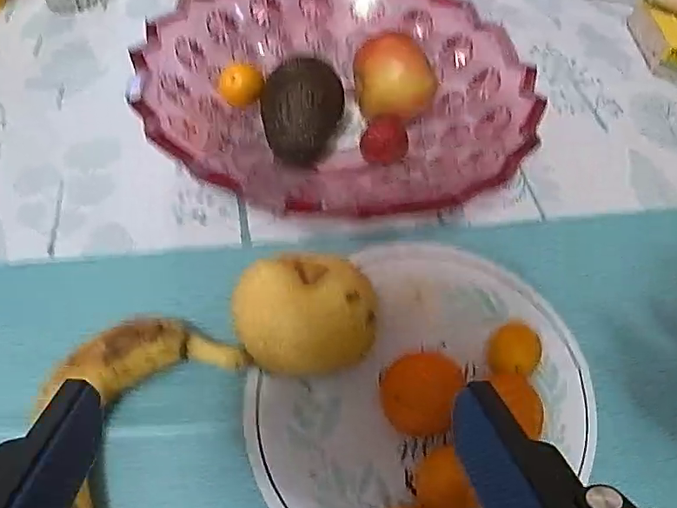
(1) Relative to the banana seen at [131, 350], is the camera's pointing error a rightward one?
Solution: yes
(2) Which way would a fan aimed from the apple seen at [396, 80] at the banana push the air, left or right as seen by the camera?
Solution: left
